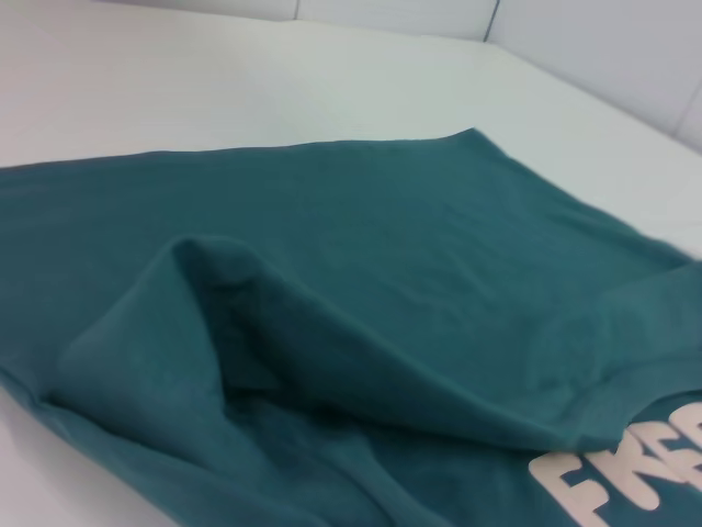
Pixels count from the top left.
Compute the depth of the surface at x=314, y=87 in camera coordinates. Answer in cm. The range from the camera to the surface at x=314, y=87 is 73.3 centimeters.
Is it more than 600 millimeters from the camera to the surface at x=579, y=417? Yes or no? no
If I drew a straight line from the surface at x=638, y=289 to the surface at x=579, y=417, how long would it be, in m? From the surface at x=638, y=289 to the surface at x=579, y=417 it is 0.186 meters.
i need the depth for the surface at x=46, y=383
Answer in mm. Along the camera's viewing axis, the surface at x=46, y=383 is 287 millimeters out.
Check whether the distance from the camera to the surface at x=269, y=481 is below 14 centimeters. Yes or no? no
